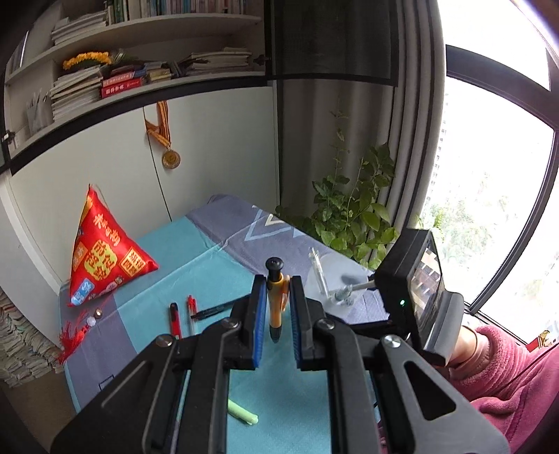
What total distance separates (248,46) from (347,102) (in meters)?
0.514

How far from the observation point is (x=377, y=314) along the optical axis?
0.983 ft

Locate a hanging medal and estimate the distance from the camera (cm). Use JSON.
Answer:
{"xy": [170, 159], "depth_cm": 60.0}

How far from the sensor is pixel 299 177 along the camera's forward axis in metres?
0.992

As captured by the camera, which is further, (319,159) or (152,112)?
(319,159)

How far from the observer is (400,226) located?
718 millimetres

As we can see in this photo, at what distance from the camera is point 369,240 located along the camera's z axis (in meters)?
0.713

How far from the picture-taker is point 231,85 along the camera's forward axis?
2.122 feet

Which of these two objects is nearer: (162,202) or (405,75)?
(405,75)

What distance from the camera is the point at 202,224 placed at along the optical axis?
1.628 feet

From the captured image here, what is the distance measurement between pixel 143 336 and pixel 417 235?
0.394m

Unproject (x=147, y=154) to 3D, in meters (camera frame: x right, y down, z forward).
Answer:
(-0.414, -0.230, 0.549)

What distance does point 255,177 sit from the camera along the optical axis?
36.06 inches

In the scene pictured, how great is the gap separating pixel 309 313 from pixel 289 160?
3.158ft

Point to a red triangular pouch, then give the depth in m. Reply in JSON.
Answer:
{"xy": [104, 258], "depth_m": 0.276}

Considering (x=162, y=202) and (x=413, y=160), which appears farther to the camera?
(x=162, y=202)

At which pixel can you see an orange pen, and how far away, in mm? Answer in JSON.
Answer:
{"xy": [275, 297], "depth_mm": 128}

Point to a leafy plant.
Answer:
(353, 216)

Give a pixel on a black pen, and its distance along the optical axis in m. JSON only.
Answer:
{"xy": [212, 310], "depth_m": 0.302}

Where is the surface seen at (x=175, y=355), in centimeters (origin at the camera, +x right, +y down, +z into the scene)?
(-3.8, 4.6, 6.1)

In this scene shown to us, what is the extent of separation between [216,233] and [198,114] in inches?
17.05

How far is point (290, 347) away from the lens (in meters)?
0.264

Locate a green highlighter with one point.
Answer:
(242, 412)
